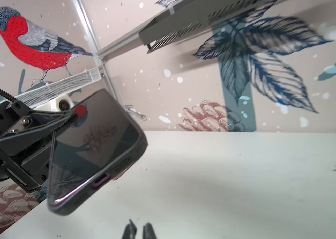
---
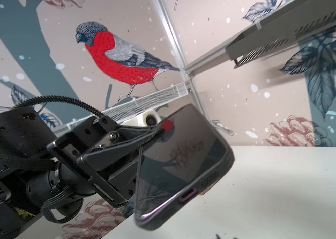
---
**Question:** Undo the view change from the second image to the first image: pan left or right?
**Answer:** Left.

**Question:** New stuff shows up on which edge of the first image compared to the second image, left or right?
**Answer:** Right.

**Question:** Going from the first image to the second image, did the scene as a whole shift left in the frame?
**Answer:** No.

